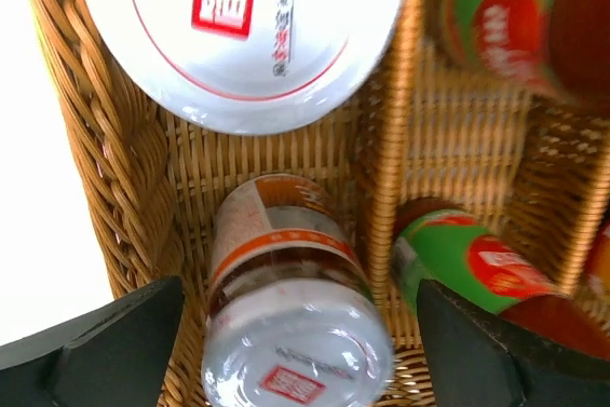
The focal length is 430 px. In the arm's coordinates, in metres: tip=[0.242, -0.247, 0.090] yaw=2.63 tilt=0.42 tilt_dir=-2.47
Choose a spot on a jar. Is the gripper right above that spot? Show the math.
Jar: pixel (297, 357)
Where the gripper would land: (297, 288)
Error right in the picture ≈ -0.004 m
Error up in the picture ≈ -0.006 m
Picture right, in the arm's axes = (cos(yaw), sin(yaw)) = (cos(2.63), sin(2.63)) = (-0.872, 0.490)
Picture up, in the arm's axes = (-sin(yaw), cos(yaw)) = (-0.490, -0.872)
Move = error right * picture right + error up * picture up = -0.004 * (-0.872, 0.490) + (-0.006) * (-0.490, -0.872) = (0.006, 0.003) m
Target = tip + move = (0.242, -0.247) + (0.006, 0.003) = (0.248, -0.244) m
Distance to move = sqrt(0.006^2 + 0.003^2) = 0.007 m
Lined up (within 0.02 m)? 0.007 < 0.02, so yes
